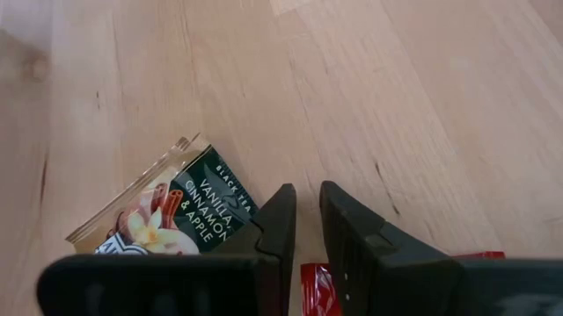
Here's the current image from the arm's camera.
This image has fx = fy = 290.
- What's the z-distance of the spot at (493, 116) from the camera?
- 0.087 m
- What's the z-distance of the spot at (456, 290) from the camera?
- 0.038 m
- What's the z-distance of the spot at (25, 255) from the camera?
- 0.128 m
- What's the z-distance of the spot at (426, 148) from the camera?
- 0.092 m
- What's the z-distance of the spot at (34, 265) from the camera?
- 0.126 m
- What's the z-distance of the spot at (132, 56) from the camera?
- 0.139 m
